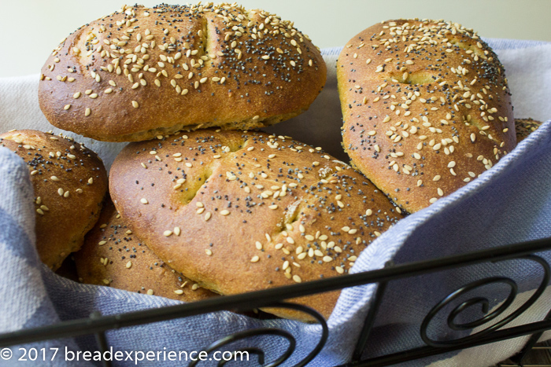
how wide would u say the round bread loaf seen at (249, 210) is
A: 0.070 m
B: 0.009 m
C: 0.018 m
D: 0.036 m

A: 0.070 m

What is the distance between the camera and the round bread loaf seen at (249, 210)?
A: 0.269 m
B: 0.497 m

A: 0.269 m

